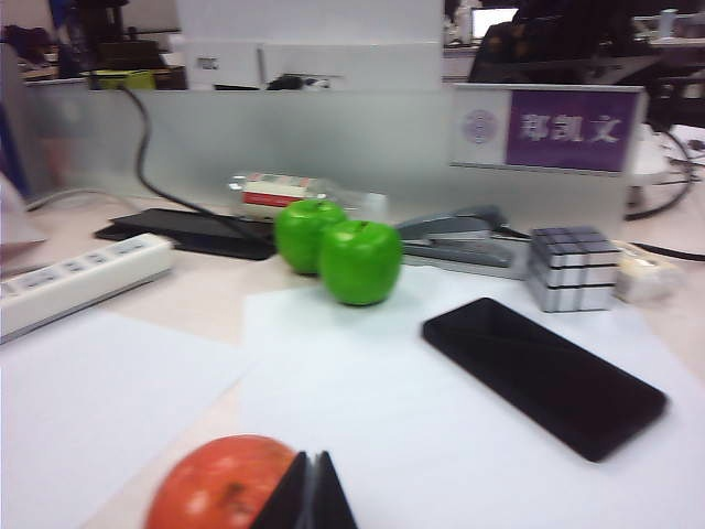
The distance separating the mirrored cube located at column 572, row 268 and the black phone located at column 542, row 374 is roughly 115 millimetres.
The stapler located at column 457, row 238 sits 534 millimetres from the camera.
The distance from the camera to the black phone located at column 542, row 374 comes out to 352 millimetres.
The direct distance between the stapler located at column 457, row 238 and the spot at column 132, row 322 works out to 332 millimetres.
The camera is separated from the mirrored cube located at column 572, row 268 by 425 millimetres.
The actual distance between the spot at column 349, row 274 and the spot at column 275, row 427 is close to 151 millimetres.
